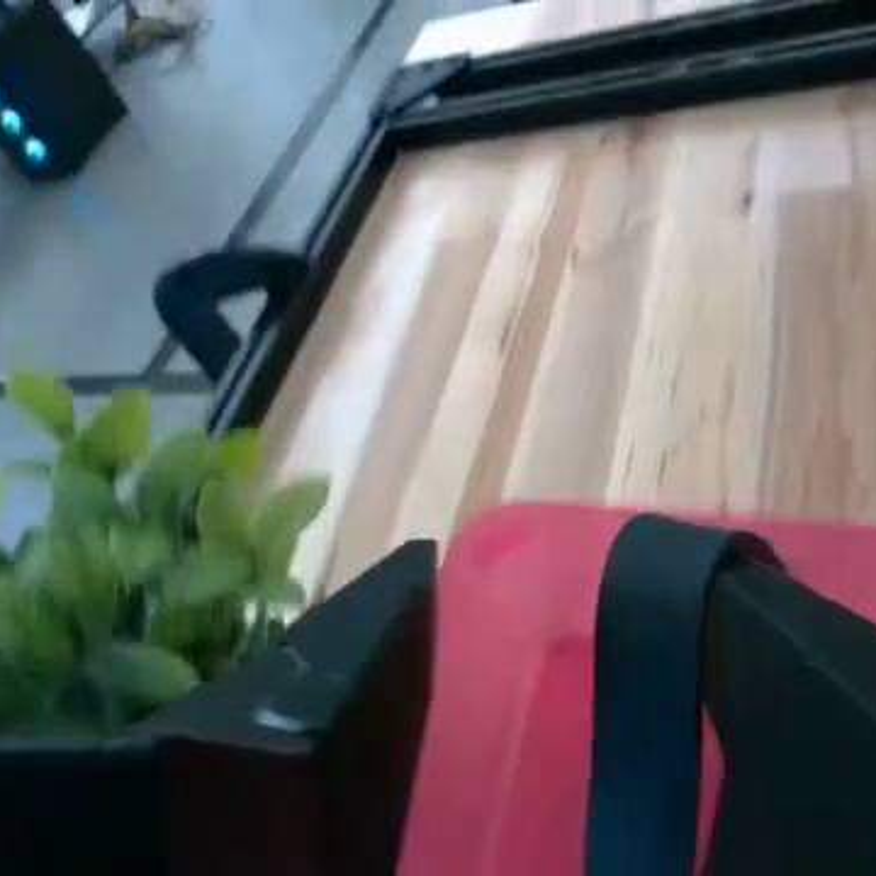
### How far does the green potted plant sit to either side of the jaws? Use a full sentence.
Relative to the jaws, the side-to-side position of the green potted plant is 108mm left.

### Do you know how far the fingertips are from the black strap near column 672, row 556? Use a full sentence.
Distance from the claw tips to the black strap near column 672, row 556 is estimated at 13mm.

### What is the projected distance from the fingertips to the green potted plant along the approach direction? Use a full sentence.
Ignoring sideways offset, the green potted plant is ahead of the fingertips along the tool axis by 45mm.

